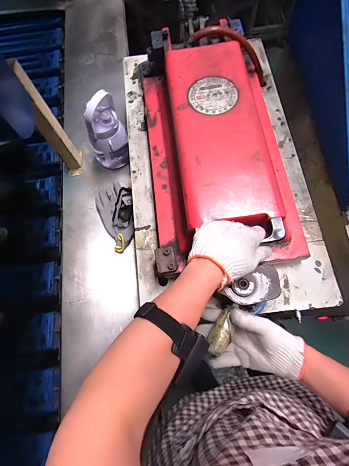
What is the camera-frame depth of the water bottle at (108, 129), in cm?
74.2
